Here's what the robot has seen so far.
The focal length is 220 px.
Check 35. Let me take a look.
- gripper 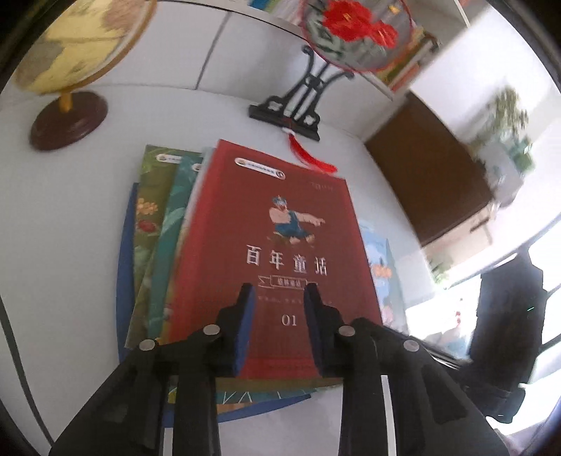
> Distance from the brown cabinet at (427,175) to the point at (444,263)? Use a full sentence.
The point at (444,263) and the brown cabinet at (427,175) sit about 53.0 inches from each other.
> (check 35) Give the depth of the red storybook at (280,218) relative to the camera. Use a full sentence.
Measured from the camera, the red storybook at (280,218) is 7.7 inches away.
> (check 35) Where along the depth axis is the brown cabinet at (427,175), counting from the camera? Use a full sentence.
The brown cabinet at (427,175) has a depth from the camera of 17.1 inches.
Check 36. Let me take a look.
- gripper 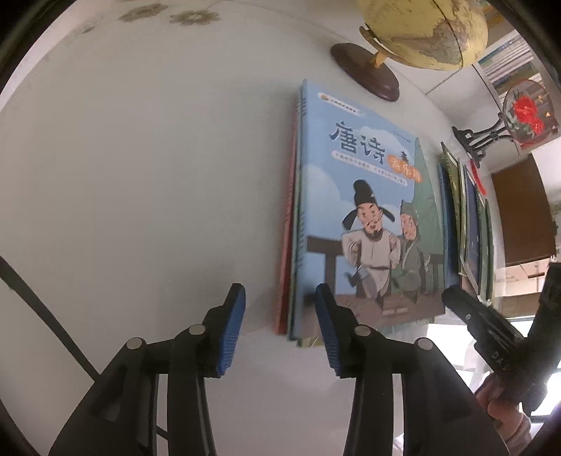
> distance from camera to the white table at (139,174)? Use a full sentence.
Looking through the camera, the white table at (139,174) is about 4.8 inches away.
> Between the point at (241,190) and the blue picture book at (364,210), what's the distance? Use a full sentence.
The actual distance between the point at (241,190) and the blue picture book at (364,210) is close to 3.6 inches.
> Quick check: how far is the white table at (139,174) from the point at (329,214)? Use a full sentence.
The distance separating the white table at (139,174) and the point at (329,214) is roughly 5.2 inches.
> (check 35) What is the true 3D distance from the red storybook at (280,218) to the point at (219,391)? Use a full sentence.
The actual distance between the red storybook at (280,218) and the point at (219,391) is close to 6.0 inches.
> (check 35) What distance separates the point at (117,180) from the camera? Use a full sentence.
Looking through the camera, the point at (117,180) is about 7.0 inches away.
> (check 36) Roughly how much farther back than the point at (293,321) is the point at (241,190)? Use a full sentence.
Along the viewing axis, the point at (241,190) lies beyond the point at (293,321) by 1.0 inches.
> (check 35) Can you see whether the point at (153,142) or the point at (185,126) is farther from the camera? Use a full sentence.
Between the point at (153,142) and the point at (185,126), the object deeper in the scene is the point at (185,126).
